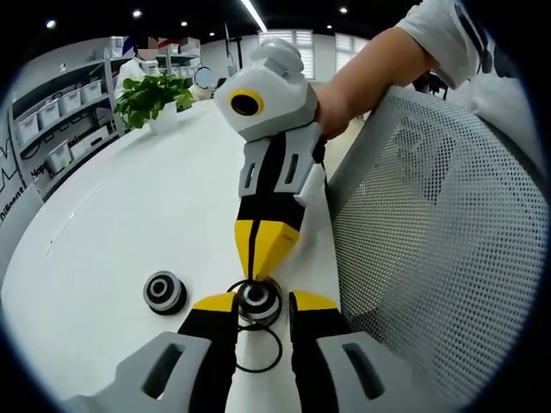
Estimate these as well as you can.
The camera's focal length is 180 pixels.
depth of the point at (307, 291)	0.155 m.
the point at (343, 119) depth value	0.182 m.
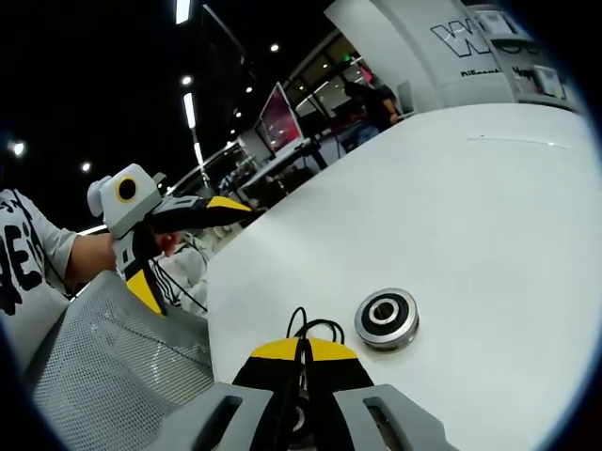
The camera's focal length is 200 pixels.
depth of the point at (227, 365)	0.164 m.
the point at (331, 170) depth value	0.584 m.
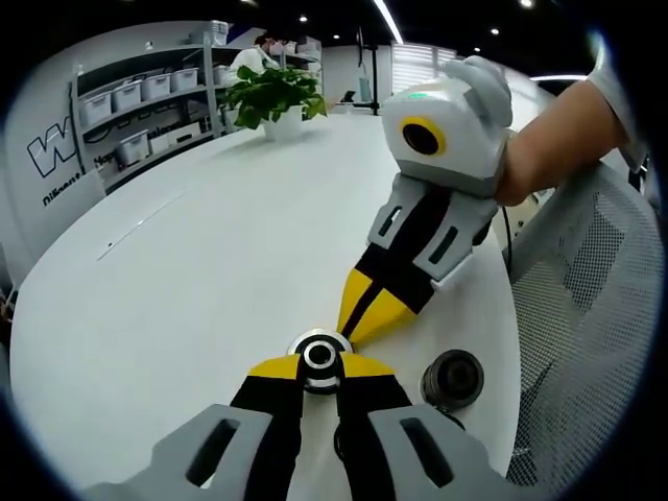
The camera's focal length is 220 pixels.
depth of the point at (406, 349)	0.145 m.
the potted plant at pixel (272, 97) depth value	0.563 m.
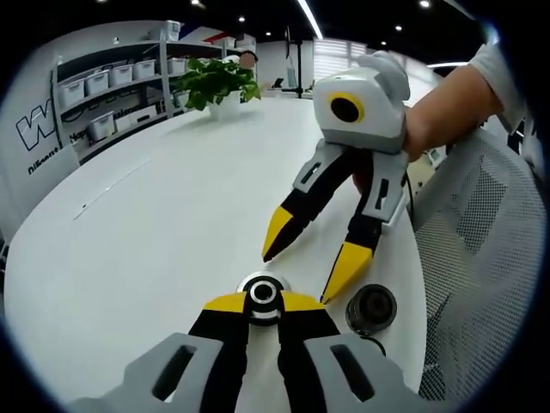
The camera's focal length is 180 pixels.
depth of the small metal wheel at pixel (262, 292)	0.126 m.
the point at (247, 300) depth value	0.104 m.
